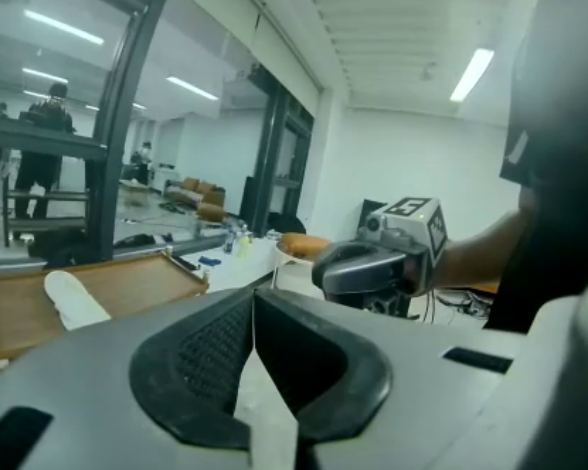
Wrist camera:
range to the spot at (71, 142) (mm) = 566
the spot at (384, 44) z-depth (mm) = 1901
sensor-to-spot at (354, 9) distance (mm) = 1422
